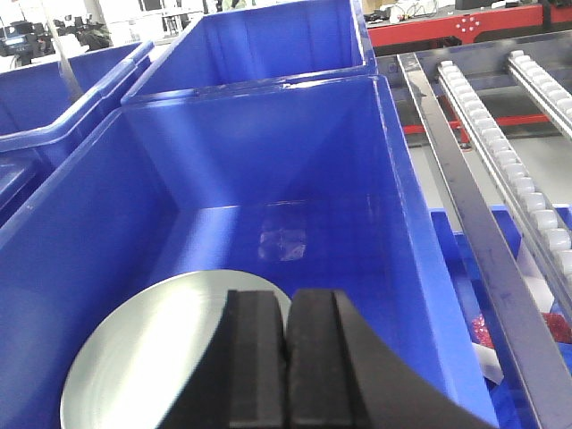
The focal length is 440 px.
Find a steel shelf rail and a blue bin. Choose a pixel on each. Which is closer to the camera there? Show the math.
Steel shelf rail: at (534, 370), depth: about 36.2 cm
Blue bin: at (292, 42), depth: about 99.3 cm
Compare the depths: 36.2 < 99.3
Closer to the camera: steel shelf rail
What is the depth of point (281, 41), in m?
0.993
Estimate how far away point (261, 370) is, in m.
0.082
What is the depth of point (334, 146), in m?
0.578
